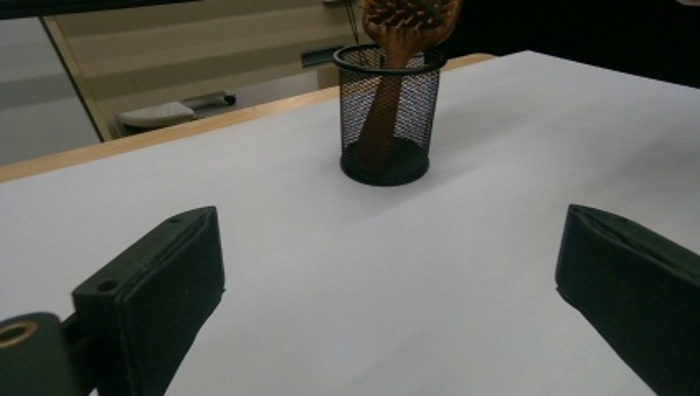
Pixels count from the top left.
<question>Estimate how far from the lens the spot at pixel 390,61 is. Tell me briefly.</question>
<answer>The depth is 12.0 in.</answer>
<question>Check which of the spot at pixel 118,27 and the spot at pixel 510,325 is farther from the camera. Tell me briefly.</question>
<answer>The farther one is the spot at pixel 118,27.</answer>
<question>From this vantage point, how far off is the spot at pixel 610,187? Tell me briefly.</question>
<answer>11.6 in or so.</answer>
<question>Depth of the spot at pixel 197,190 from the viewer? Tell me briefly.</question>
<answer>Estimated at 12.3 in.</answer>
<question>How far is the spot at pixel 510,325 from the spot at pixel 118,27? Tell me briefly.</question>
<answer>Approximately 53.2 in.</answer>
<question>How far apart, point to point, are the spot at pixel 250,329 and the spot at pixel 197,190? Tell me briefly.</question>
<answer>About 6.3 in, straight-line.</answer>
